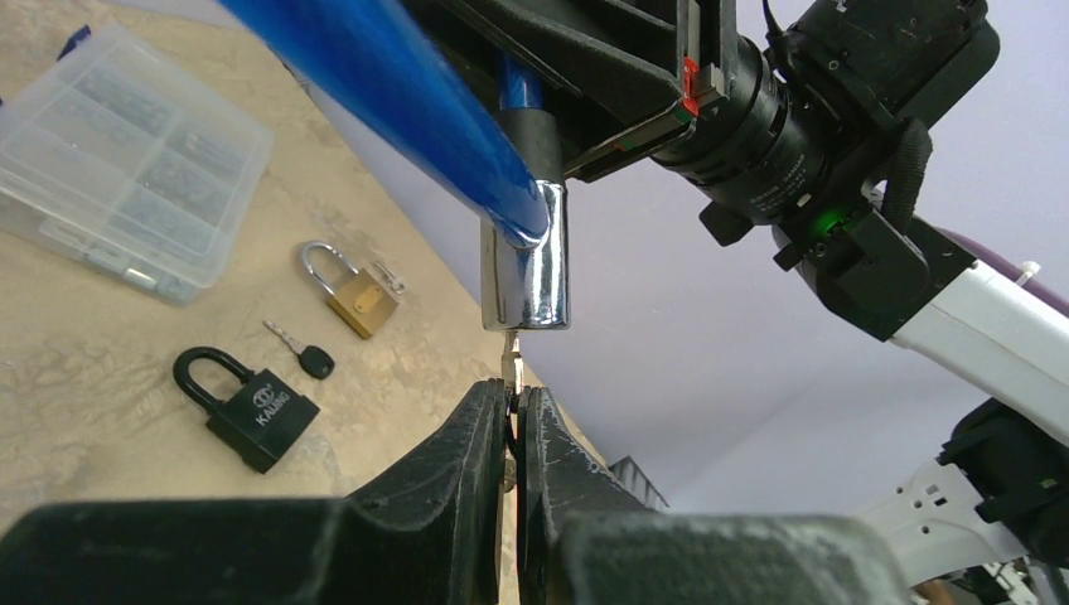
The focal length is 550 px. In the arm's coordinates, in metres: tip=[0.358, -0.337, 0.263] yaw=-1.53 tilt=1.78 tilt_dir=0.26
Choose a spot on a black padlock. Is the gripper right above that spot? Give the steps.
Black padlock: pixel (257, 421)
Going straight down, the gripper lands: below the picture
Gap right in the picture ≈ -0.015 m
Gap up in the picture ≈ 0.137 m
Picture right, in the arm's axes = (cos(yaw), sin(yaw)) = (cos(-1.53), sin(-1.53)) = (0.041, -0.999)
Picture up, in the arm's axes = (-sin(yaw), cos(yaw)) = (0.999, 0.041)
Move = gap right × picture right + gap up × picture up = -0.015 × (0.041, -0.999) + 0.137 × (0.999, 0.041) = (0.136, 0.021) m
Goal = tip + move = (0.358, -0.337) + (0.136, 0.021) = (0.494, -0.316) m
Distance to move = √(0.136² + 0.021²) = 0.138 m
Lined up (within 0.02 m)? 0.138 ≥ 0.02, so no
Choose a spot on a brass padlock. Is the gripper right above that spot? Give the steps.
Brass padlock: pixel (362, 301)
Going straight down, the gripper lands: below the picture
Gap right in the picture ≈ 0.007 m
Gap up in the picture ≈ 0.317 m
Picture right, in the arm's axes = (cos(yaw), sin(yaw)) = (cos(-1.53), sin(-1.53)) = (0.041, -0.999)
Picture up, in the arm's axes = (-sin(yaw), cos(yaw)) = (0.999, 0.041)
Move = gap right × picture right + gap up × picture up = 0.007 × (0.041, -0.999) + 0.317 × (0.999, 0.041) = (0.317, 0.006) m
Goal = tip + move = (0.358, -0.337) + (0.317, 0.006) = (0.675, -0.331) m
Distance to move = √(0.317² + 0.006²) = 0.317 m
Lined up (within 0.02 m)? 0.317 ≥ 0.02, so no
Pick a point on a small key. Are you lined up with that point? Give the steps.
Small key: pixel (317, 364)
Going straight down, the gripper lands: below the picture
Gap right in the picture ≈ 0.002 m
Gap up in the picture ≈ 0.229 m
Picture right, in the arm's axes = (cos(yaw), sin(yaw)) = (cos(-1.53), sin(-1.53)) = (0.041, -0.999)
Picture up, in the arm's axes = (-sin(yaw), cos(yaw)) = (0.999, 0.041)
Move = gap right × picture right + gap up × picture up = 0.002 × (0.041, -0.999) + 0.229 × (0.999, 0.041) = (0.229, 0.007) m
Goal = tip + move = (0.358, -0.337) + (0.229, 0.007) = (0.587, -0.330) m
Distance to move = √(0.229² + 0.007²) = 0.229 m
Lined up (within 0.02 m)? 0.229 ≥ 0.02, so no
